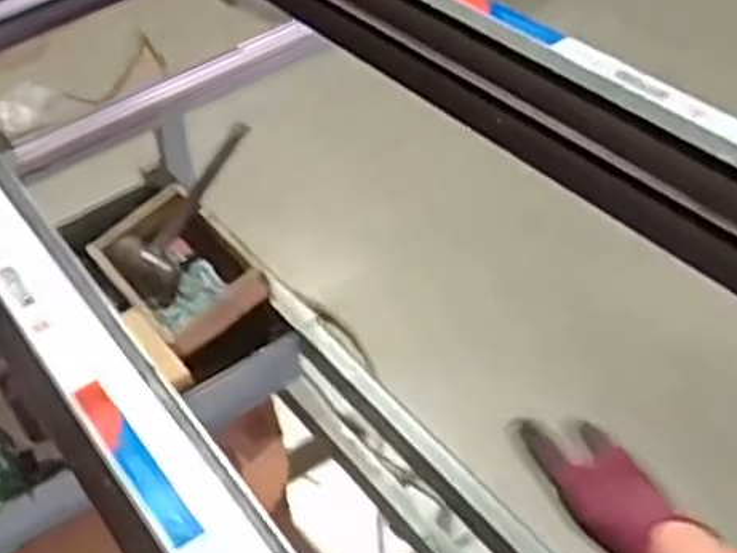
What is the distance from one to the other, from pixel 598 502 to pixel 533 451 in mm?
73

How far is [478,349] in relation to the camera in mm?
1265

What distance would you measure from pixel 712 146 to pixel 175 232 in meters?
0.693

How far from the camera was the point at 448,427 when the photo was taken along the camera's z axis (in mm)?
1376

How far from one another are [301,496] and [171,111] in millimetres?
735

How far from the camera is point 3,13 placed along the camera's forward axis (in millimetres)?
1216

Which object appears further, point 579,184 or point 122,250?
point 122,250

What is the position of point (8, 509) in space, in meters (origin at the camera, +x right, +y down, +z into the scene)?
(-0.419, 0.275, 1.024)

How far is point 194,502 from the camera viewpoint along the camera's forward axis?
1.975 feet

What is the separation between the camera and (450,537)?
4.068 feet

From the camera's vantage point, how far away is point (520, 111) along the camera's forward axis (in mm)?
1021

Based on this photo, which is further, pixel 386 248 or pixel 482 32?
pixel 386 248

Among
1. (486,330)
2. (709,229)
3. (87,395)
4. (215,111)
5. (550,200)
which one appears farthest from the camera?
(215,111)

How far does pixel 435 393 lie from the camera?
1367 millimetres

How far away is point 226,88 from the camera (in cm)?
141.7

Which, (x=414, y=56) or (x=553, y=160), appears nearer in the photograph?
(x=553, y=160)

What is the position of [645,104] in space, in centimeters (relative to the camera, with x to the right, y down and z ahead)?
(24.7, -16.0, 89.9)

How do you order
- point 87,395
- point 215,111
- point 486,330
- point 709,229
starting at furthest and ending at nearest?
point 215,111, point 486,330, point 709,229, point 87,395

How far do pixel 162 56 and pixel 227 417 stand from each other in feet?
4.442

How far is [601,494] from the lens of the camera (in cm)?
68.9

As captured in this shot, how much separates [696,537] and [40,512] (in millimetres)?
732

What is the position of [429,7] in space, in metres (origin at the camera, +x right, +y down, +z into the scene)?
(0.067, -0.310, 1.063)

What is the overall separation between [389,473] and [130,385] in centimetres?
63.8
